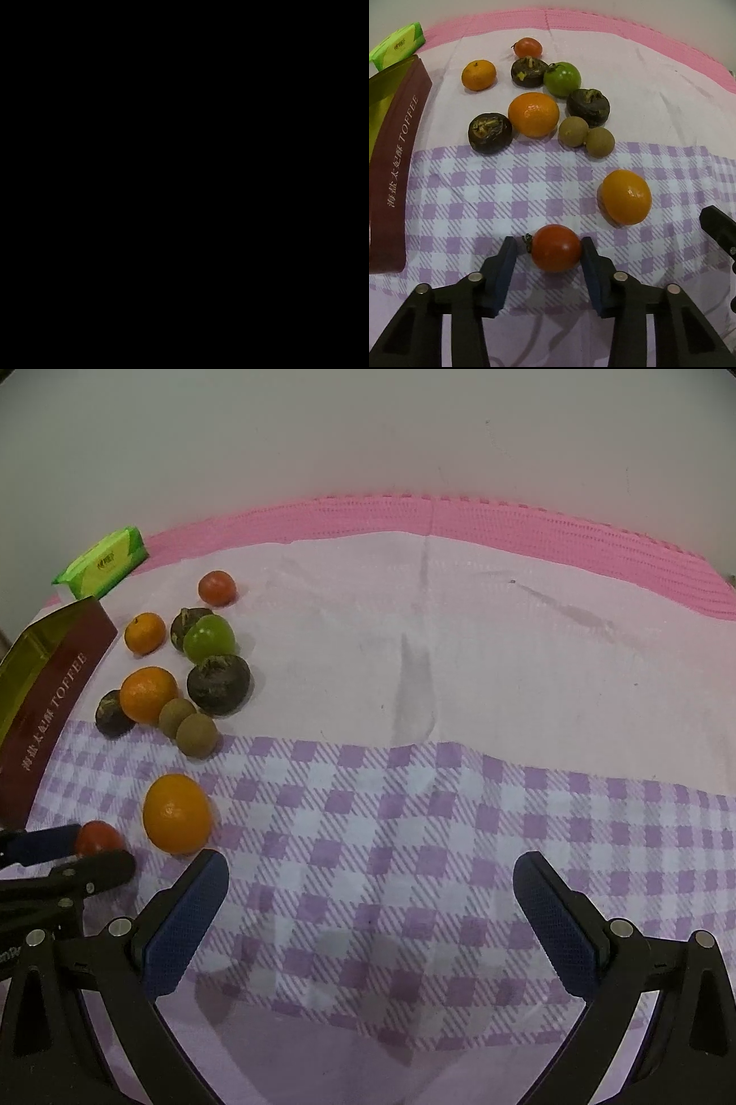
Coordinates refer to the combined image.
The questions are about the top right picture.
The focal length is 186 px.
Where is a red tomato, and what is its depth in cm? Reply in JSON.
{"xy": [556, 248], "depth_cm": 10.4}
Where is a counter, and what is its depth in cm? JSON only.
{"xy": [655, 89], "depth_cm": 18.7}
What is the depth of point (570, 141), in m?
0.139
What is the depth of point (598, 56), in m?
0.200
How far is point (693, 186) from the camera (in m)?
0.149
